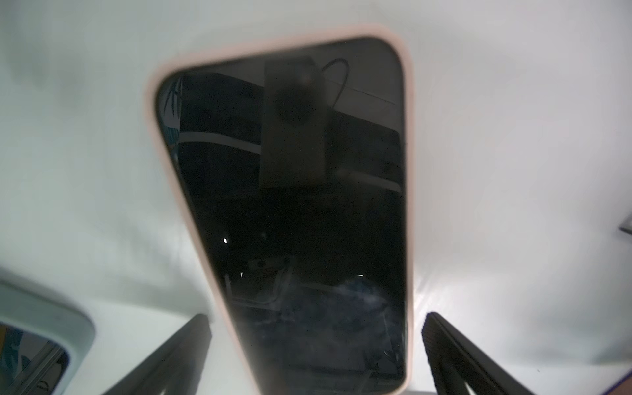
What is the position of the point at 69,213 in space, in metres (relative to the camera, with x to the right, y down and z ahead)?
(-0.085, 0.006, 0.076)

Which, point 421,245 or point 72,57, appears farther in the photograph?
point 421,245

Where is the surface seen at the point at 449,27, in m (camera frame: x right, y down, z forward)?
(0.041, -0.048, 0.067)

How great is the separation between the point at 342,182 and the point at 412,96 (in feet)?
0.115

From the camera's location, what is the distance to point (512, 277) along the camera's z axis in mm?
108

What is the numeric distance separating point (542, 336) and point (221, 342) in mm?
176

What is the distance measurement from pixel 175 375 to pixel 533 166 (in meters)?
0.149

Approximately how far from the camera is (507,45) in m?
0.071

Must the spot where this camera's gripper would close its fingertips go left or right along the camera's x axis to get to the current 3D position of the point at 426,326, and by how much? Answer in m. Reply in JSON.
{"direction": "right", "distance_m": 0.046}

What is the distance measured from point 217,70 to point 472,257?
0.122 metres

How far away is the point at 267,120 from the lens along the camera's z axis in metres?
0.072

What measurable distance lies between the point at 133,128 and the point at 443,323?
125 millimetres

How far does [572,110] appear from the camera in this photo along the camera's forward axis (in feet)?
0.264

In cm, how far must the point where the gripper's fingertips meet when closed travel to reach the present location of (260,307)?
2.5

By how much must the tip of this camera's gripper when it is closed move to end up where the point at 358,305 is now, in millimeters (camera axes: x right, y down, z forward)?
(20, -3, 7)

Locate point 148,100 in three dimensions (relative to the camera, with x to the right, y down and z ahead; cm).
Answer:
(-5.1, -2.7, 6.7)

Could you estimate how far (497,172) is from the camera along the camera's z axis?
86mm

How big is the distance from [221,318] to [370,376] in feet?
0.278

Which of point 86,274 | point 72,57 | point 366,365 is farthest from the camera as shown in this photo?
point 366,365

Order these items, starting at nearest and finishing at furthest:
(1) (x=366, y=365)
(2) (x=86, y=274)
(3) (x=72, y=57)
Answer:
(3) (x=72, y=57) < (2) (x=86, y=274) < (1) (x=366, y=365)

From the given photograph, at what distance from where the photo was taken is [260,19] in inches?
2.43

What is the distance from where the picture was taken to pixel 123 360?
0.331 feet

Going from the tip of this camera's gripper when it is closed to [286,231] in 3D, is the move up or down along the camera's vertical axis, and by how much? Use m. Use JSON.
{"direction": "up", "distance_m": 0.038}

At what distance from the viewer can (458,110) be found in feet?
0.251

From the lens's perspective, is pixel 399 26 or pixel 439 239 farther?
pixel 439 239

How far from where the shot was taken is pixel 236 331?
0.329 feet

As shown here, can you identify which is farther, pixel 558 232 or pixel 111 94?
pixel 558 232
